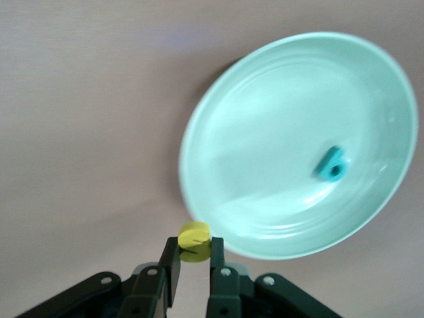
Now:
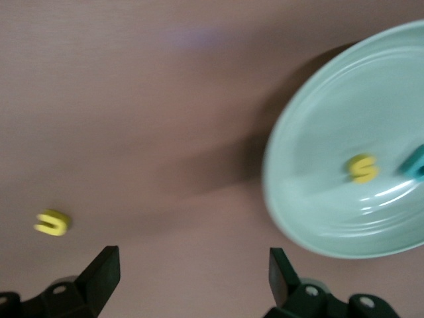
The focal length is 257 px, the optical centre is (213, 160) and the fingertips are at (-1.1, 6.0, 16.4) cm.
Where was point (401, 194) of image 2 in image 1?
[322, 195]
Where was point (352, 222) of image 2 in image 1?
[280, 224]
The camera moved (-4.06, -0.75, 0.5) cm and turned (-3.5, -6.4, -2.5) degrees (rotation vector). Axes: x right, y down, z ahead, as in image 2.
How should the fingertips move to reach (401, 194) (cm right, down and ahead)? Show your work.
Match in image 1: (322, 195)
Lens distortion: small
With the camera's turn undone = (322, 195) rotated by (3.5, 6.4, 2.5) degrees = (355, 186)
Shift in x = 355 - 401 = -46 px
Pixels from centre = 355 - 213 = 142 px
Depth = (focal length * move right - pixels from centre * move ahead) / shift = (257 * (-4.06) - 142 * 0.5) / (-46) = (-1043.42 - 71) / (-46) = -1114.42 / (-46) = 24.2 cm
Right of the camera: about 18.0 cm
Down from the camera: about 3.3 cm
Offset = (right, down, depth) - fingertips = (18.0, 3.3, 24.2) - (-1.1, 6.0, 16.4) = (19.1, -2.7, 7.8) cm
Is that point where the fingertips would close? no
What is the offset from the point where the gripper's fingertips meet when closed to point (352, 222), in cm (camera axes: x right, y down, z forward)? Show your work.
Match in image 1: (280, 224)
Lens distortion: small
With the camera's turn undone = (280, 224) rotated by (3.5, 6.4, 2.5) degrees = (308, 213)
Shift in x = 308 - 352 = -44 px
Pixels from centre = 308 - 213 = 95 px
Depth = (focal length * move right - pixels from centre * move ahead) / shift = (257 * (-4.06) - 95 * 0.5) / (-44) = (-1043.42 - 47.5) / (-44) = -1090.92 / (-44) = 24.8 cm
Right of the camera: about 13.6 cm
Down from the camera: about 6.1 cm
Offset = (right, down, depth) - fingertips = (13.6, 6.1, 24.8) - (-1.1, 6.0, 16.4) = (14.7, 0.1, 8.4) cm
Is that point where the fingertips would close? no
